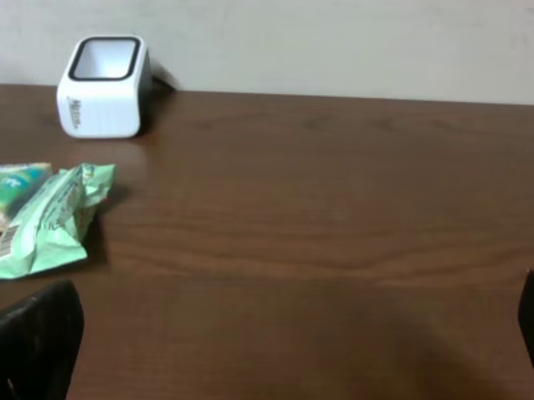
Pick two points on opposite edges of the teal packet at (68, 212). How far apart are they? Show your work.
Real span ≈ 10.5 cm
Opposite edges: (19, 277), (104, 166)
Span in pixels = √((104 - 19)² + (277 - 166)²) = 140 px
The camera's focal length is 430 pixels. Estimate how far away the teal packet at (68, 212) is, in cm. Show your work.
Distance = focal length · real span / span in pixels = 430 · 10.5 / 140 = 32.2 cm
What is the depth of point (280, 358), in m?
0.263
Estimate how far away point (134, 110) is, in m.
0.474
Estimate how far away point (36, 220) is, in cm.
30.8
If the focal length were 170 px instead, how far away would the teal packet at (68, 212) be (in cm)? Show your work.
Distance = focal length · real span / span in pixels = 170 · 10.5 / 140 = 12.8 cm
